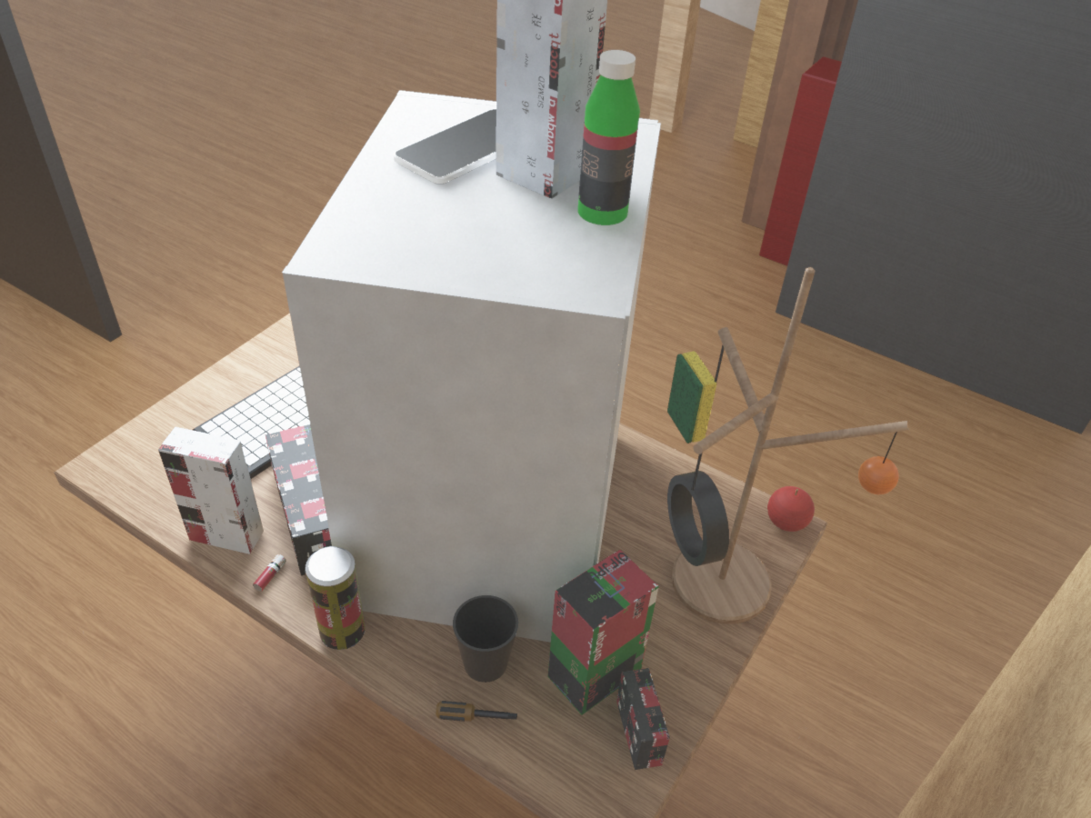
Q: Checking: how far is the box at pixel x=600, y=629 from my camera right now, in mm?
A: 940 millimeters
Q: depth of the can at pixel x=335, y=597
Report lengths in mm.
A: 1020 millimeters
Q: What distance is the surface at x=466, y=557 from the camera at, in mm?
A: 1028 millimeters
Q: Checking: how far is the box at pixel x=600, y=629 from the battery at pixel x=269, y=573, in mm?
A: 451 millimeters
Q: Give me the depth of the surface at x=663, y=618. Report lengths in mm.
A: 1146 millimeters
